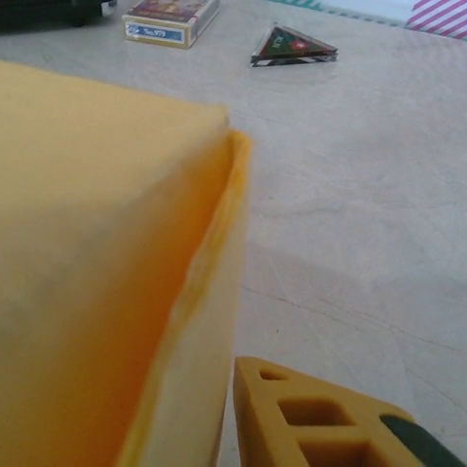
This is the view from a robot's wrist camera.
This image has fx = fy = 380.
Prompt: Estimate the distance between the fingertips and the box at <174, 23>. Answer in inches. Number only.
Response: 11.6

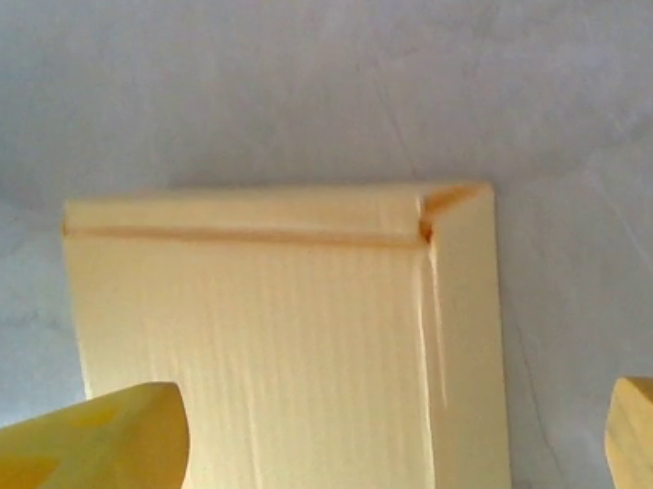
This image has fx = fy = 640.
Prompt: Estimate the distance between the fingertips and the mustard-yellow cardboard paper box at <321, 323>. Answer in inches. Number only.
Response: 1.5

